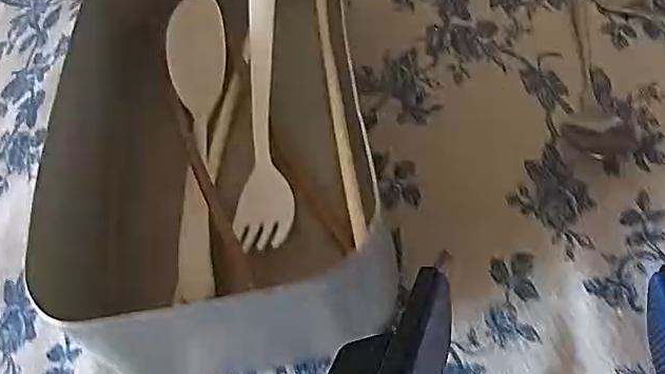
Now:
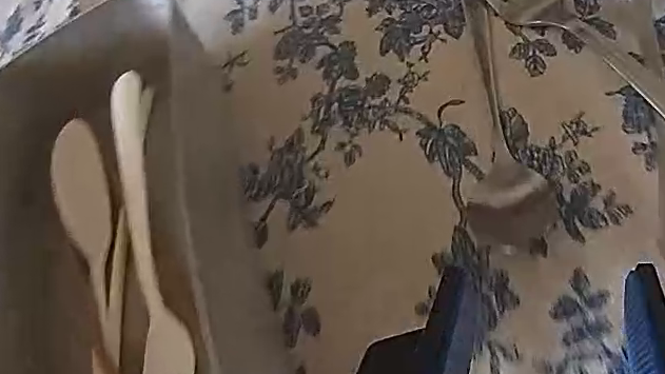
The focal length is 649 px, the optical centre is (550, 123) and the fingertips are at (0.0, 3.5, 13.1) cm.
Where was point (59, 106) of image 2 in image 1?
out of view
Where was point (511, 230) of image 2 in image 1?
[599, 147]
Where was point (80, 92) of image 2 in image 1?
out of view
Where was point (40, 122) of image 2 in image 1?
out of view
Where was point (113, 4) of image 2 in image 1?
out of view
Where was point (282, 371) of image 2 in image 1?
[381, 227]
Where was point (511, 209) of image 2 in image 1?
[601, 133]
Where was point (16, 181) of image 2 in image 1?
[128, 34]
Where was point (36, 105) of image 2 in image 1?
out of view
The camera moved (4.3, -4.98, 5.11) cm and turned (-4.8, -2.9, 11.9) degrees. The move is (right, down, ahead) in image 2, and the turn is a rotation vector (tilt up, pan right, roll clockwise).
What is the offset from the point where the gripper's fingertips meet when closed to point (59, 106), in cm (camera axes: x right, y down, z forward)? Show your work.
Match in image 1: out of view, so can't triangulate
Depth by eye ≈ 24.1 cm
Right of the camera ≈ -23.1 cm
Down from the camera ≈ -0.8 cm
Offset = (right, down, depth) - fingertips = (-23.1, -0.8, 24.1) - (0.0, 3.5, 13.1) = (-23.1, -4.3, 11.0) cm
Would the fingertips close on that exact spot? no
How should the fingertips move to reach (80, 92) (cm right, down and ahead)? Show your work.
Match in image 1: out of view, so can't triangulate
Depth by eye ≈ 24.4 cm
Right of the camera ≈ -21.9 cm
Down from the camera ≈ -1.5 cm
Offset = (right, down, depth) - fingertips = (-21.9, -1.5, 24.4) - (0.0, 3.5, 13.1) = (-21.9, -5.0, 11.3) cm
Would the fingertips close on that exact spot? no
